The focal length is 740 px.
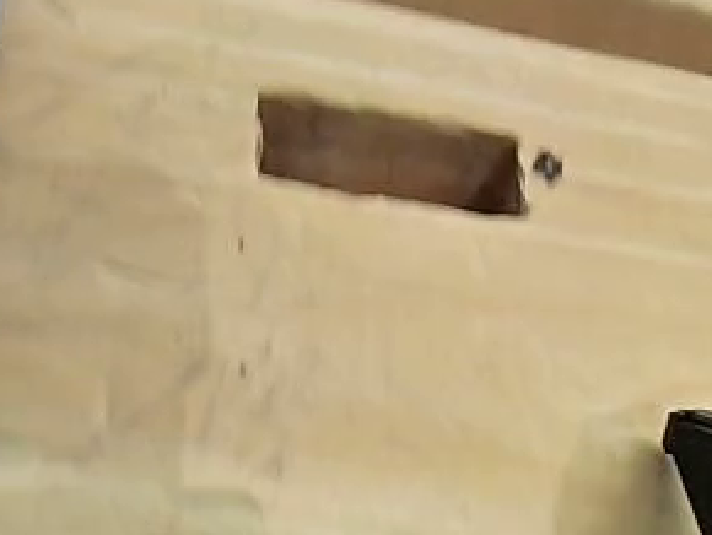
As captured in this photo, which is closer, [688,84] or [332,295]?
[332,295]

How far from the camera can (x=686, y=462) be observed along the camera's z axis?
90 mm

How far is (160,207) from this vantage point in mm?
88

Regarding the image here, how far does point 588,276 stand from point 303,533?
5.3 cm

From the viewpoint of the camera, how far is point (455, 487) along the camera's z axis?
0.082 m

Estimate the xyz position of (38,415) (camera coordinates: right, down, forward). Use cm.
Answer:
(-3.3, 1.5, 7.4)

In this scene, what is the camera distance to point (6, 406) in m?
0.073

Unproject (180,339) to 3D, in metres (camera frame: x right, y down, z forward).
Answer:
(-0.019, 0.008, 0.080)

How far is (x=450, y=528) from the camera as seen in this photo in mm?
79

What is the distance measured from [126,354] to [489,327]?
4.4 cm

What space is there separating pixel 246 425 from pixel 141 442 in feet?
0.037

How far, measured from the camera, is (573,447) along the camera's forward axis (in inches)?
3.52

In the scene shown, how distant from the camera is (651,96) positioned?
0.120m

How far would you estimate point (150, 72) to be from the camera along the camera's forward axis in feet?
0.316

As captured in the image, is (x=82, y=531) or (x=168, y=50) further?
(x=168, y=50)

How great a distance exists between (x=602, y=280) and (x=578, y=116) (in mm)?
25

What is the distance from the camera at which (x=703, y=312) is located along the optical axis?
105 mm

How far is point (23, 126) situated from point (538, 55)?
0.072 m

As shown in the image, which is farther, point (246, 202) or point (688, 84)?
point (688, 84)

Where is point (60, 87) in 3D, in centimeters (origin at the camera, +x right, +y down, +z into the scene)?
(-3.6, -2.1, 9.2)

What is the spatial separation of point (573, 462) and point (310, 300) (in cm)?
3.6
